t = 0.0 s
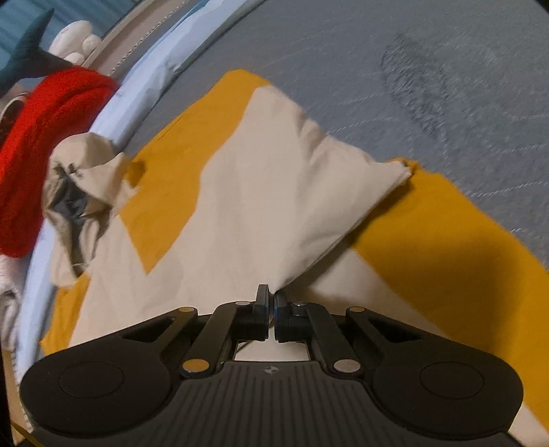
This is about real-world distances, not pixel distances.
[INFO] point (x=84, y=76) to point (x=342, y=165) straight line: 26.2 inches
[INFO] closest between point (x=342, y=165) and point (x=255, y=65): point (x=342, y=165)
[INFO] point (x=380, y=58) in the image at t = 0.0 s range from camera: 8.0 inches
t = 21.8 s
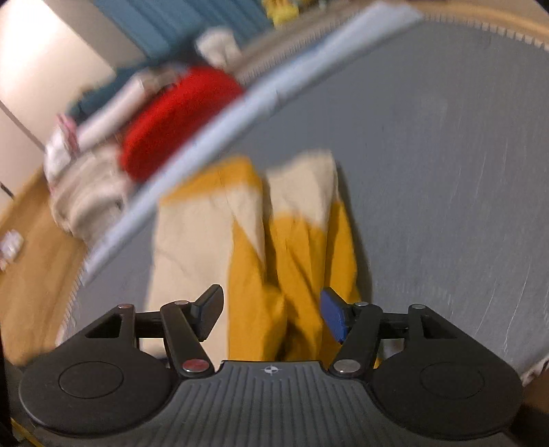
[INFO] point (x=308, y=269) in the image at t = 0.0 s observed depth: 6.0 inches
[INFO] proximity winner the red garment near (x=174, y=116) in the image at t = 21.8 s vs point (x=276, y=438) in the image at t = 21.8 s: point (x=276, y=438) in the image at t = 21.8 s
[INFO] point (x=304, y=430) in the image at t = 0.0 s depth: 1.5 inches
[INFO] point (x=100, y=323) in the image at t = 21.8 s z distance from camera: 2.8 inches
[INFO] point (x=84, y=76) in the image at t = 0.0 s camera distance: 16.2 inches
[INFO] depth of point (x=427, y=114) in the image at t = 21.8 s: 13.5 inches
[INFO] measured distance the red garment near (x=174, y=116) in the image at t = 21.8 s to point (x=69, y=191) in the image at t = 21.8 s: 27.5 inches
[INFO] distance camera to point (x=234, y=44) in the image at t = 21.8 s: 46.3 inches
